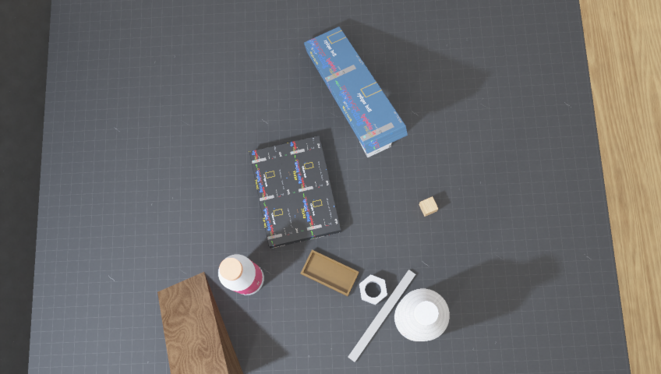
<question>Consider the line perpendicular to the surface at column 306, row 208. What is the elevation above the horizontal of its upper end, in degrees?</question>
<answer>90</answer>
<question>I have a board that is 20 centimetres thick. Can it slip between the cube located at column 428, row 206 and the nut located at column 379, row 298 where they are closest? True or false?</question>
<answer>False</answer>
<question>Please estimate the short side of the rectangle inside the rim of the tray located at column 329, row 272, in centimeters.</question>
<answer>3</answer>
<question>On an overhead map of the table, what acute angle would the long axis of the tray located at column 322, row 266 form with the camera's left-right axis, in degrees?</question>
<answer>26</answer>
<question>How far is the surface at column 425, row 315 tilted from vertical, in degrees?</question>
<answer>90</answer>
